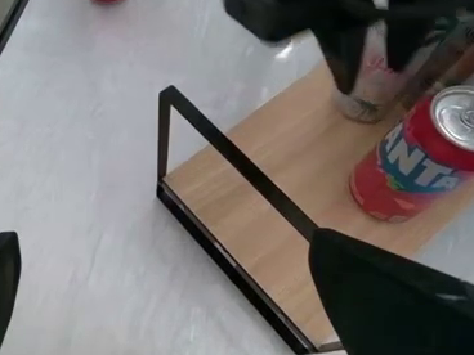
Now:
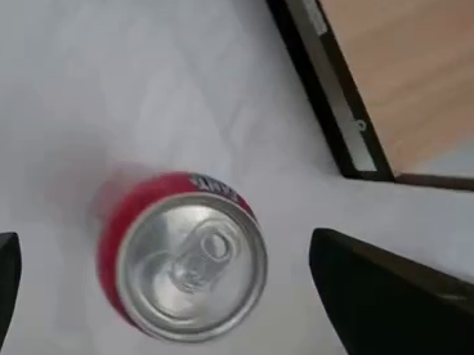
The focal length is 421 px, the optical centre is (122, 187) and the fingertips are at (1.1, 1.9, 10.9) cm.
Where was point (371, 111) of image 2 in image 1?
[282, 305]
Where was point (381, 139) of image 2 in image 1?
[297, 324]
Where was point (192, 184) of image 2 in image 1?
out of view
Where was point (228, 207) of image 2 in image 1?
out of view
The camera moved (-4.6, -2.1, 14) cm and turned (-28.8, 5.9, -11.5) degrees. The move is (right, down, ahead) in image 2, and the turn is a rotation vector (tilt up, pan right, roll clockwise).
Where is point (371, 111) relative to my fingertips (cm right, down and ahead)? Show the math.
Match in image 1: (282, 305)
Lens distortion: small
Corrected for the turn = (282, 305) rotated by (28.8, -5.9, 11.5) degrees = (226, 114)
Parallax in x = 226 - 371 = -145 px
Pixels from centre = 226 - 122 = 104 px
Depth = (focal length * move right - pixels from centre * move ahead) / parallax = (421 * (-4.6) - 104 * 14) / (-145) = (-1936.6 - 1456) / (-145) = -3392.6 / (-145) = 23.4 cm
Right of the camera ~ 14.0 cm
Down from the camera ~ -4.3 cm
From the fingertips = (right, down, depth) - fingertips = (14.0, -4.3, 23.4) - (1.1, 1.9, 10.9) = (12.9, -6.2, 12.5) cm
Between the fingers? no
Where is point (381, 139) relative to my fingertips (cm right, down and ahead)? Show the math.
Match in image 1: (297, 324)
Lens distortion: small
Corrected for the turn = (297, 324) rotated by (28.8, -5.9, 11.5) degrees = (233, 133)
Parallax in x = 233 - 381 = -148 px
Pixels from centre = 233 - 122 = 111 px
Depth = (focal length * move right - pixels from centre * move ahead) / parallax = (421 * (-4.6) - 111 * 14) / (-148) = (-1936.6 - 1554) / (-148) = -3490.6 / (-148) = 23.6 cm
Right of the camera ~ 14.7 cm
Down from the camera ~ -2.7 cm
From the fingertips = (right, down, depth) - fingertips = (14.7, -2.7, 23.6) - (1.1, 1.9, 10.9) = (13.6, -4.6, 12.7) cm
Between the fingers? no
